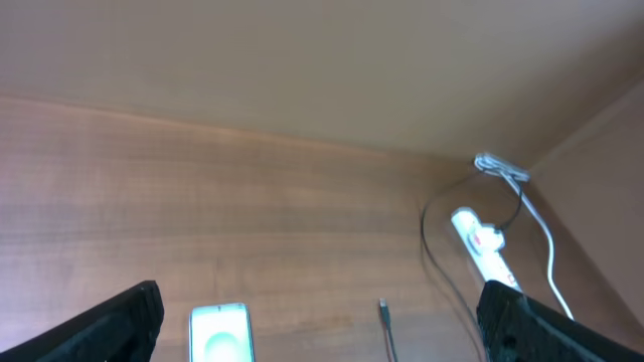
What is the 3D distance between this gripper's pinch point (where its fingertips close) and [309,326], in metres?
0.39

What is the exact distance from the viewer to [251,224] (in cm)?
51.1

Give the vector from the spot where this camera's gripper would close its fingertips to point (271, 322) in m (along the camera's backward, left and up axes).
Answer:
(-0.333, 0.067, -0.151)

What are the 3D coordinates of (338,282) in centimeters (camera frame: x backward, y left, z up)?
(-50.6, -2.5, -15.6)

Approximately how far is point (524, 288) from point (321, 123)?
0.54 metres

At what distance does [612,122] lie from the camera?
0.83 metres

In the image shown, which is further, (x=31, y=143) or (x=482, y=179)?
(x=482, y=179)

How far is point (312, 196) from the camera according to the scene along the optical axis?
0.60m

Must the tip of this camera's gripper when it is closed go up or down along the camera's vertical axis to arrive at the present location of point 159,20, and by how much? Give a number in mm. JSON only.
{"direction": "up", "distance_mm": 262}

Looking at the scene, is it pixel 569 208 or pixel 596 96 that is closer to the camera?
pixel 596 96

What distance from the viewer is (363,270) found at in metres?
0.54

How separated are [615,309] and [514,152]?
1.443 ft

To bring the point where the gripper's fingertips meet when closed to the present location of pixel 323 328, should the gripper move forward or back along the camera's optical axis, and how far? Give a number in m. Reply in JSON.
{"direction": "forward", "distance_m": 0.355}

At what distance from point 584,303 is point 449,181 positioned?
39.0 cm

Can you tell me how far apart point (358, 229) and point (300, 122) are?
24.7 cm

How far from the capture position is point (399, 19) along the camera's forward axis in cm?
53.8

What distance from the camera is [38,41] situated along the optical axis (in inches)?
17.45

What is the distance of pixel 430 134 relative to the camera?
794mm

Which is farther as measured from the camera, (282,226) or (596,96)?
(596,96)

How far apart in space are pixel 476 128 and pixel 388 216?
36.4cm

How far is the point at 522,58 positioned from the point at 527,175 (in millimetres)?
442

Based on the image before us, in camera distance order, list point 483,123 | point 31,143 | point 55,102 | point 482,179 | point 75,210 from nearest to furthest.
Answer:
point 75,210 < point 31,143 < point 55,102 < point 483,123 < point 482,179

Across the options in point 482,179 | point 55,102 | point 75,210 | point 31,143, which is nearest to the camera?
point 75,210

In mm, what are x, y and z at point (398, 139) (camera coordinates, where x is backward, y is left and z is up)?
(-781, -182, 102)

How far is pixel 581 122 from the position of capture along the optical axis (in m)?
0.88

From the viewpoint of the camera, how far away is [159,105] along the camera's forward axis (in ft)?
1.84

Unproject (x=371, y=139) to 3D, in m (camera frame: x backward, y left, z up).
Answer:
(-0.758, -0.114, 0.098)
